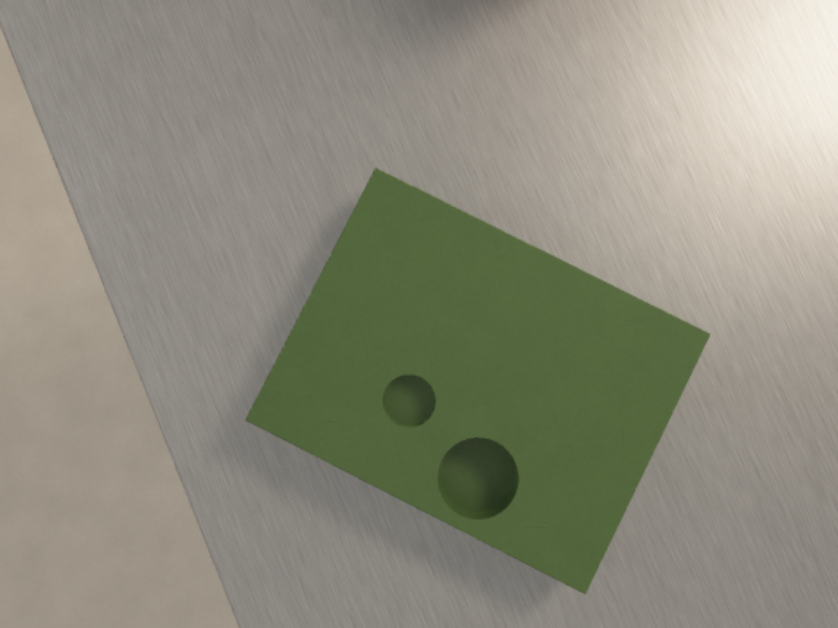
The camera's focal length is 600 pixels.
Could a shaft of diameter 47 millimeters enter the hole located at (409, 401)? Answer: no
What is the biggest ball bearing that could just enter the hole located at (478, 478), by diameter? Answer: about 35 millimeters
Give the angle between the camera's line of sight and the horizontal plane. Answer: about 86 deg
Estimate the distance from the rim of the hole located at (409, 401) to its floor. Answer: about 8 millimeters
